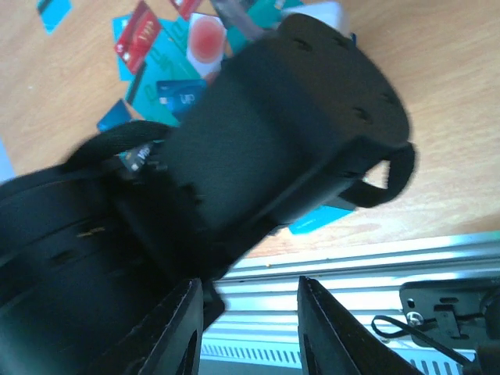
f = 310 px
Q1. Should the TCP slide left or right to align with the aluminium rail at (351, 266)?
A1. For the aluminium rail at (351, 266), it's right.

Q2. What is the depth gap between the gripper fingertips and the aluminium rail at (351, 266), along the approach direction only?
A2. It's 0.21 meters.

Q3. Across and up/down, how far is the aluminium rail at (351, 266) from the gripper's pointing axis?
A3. The gripper should go 0.12 meters right and 0.17 meters down.

